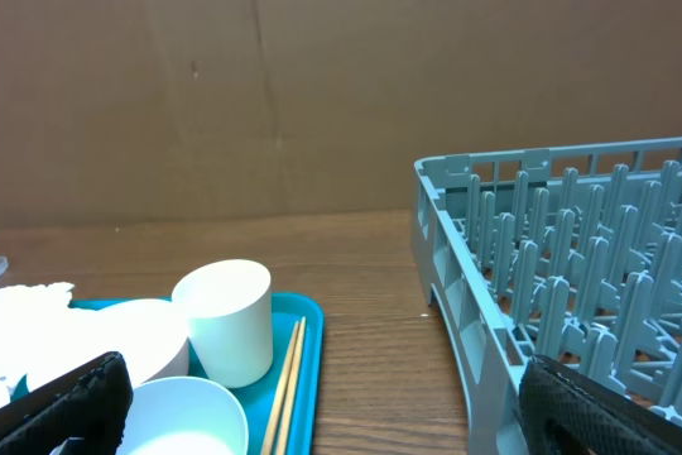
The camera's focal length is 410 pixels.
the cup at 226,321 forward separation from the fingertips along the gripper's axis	6 in.
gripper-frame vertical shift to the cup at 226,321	4 in down.
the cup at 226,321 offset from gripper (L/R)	3 in to the left.
